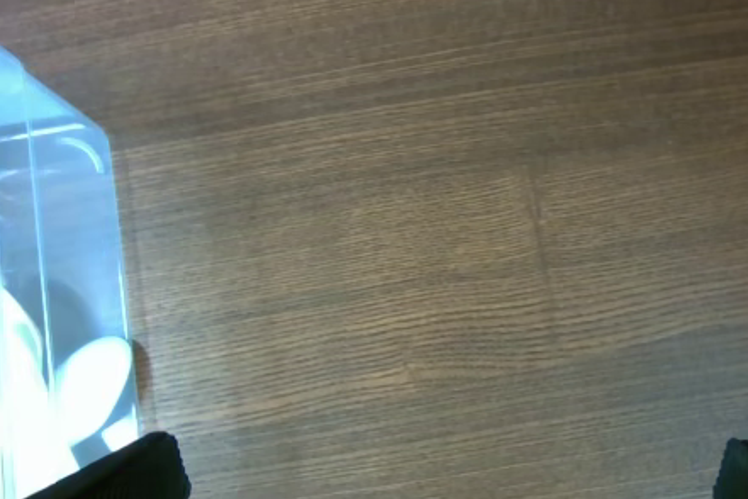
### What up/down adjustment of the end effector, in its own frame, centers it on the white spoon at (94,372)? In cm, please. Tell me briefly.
It's 8.1cm down in the gripper's frame.

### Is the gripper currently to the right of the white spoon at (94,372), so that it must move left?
Yes.

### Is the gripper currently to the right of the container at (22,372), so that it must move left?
Yes.

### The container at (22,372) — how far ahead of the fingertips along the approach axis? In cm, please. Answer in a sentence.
Projected onto the approach axis, the distance from the fingertips to the container at (22,372) comes to 12.7cm.

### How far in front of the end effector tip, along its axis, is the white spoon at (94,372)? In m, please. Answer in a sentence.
Projected onto the approach axis, the distance from the fingertips to the white spoon at (94,372) comes to 0.137m.

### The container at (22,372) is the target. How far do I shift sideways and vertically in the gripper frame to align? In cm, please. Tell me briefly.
Move the gripper 19.1cm left and 7.4cm down.

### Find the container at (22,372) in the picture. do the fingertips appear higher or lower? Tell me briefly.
The fingertips are lower in the picture.

